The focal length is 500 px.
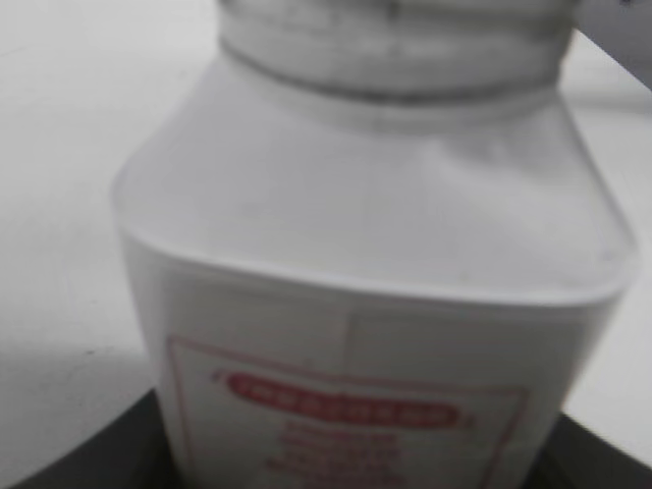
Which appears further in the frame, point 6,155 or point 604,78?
point 604,78

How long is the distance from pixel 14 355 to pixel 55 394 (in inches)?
0.70

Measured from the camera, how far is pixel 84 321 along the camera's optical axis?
0.137m

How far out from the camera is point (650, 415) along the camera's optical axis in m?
0.133

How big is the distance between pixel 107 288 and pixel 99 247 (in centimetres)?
1.9

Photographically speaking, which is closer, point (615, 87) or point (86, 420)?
point (86, 420)

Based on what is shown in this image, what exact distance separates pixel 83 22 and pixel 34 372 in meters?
0.265

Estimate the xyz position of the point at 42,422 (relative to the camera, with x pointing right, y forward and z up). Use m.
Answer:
(-0.064, 0.114, -0.044)

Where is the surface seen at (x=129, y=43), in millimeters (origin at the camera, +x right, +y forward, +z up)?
(-114, 294, 107)

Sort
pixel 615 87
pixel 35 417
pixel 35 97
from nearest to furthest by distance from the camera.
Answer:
pixel 35 417 < pixel 35 97 < pixel 615 87

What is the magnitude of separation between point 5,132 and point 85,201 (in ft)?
0.213

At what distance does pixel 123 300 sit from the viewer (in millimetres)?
145

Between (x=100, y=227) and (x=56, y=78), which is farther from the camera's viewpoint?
(x=56, y=78)

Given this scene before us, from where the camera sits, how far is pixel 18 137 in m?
0.208

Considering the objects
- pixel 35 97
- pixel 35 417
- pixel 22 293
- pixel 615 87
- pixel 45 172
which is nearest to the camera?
pixel 35 417

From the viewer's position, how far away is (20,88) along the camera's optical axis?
0.792 feet

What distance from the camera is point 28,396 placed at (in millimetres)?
118

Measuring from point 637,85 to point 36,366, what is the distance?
0.359 metres

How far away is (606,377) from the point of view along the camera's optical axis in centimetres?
14.2

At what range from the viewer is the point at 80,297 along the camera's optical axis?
14.3 centimetres

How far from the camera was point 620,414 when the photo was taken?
13.2cm

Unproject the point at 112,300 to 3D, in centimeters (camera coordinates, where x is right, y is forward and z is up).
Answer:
(-6.1, 14.3, -2.1)
